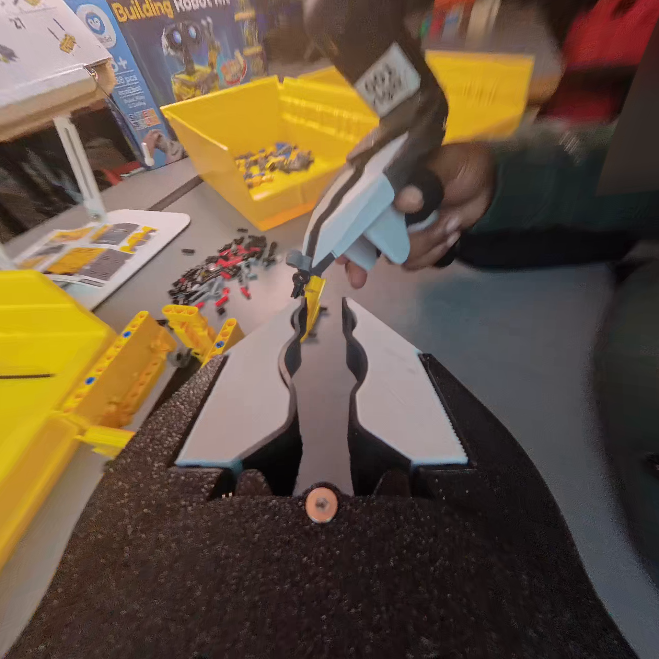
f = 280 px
| lens-to-pixel (189, 137) distance | 15.6 inches |
| lens-to-pixel (591, 524) distance | 6.0 inches |
| lens-to-pixel (609, 595) distance | 5.3 inches |
